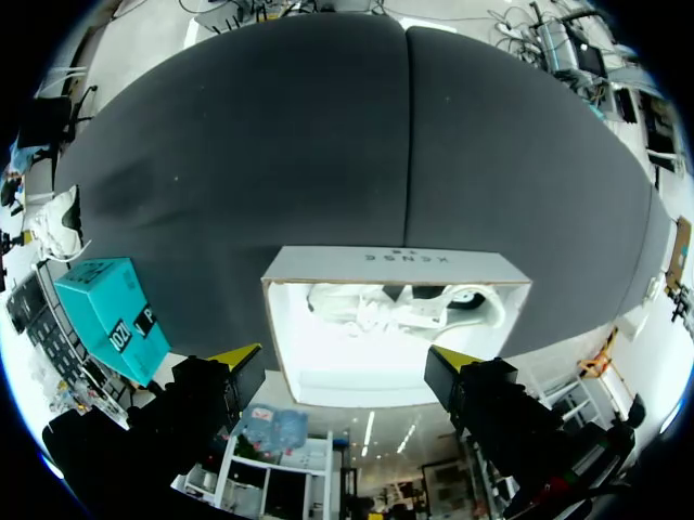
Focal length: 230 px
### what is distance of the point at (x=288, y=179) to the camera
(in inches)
12 inches

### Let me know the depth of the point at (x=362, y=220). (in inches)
13 inches

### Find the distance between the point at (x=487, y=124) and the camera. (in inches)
10 inches

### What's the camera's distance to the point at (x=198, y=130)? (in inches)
10 inches

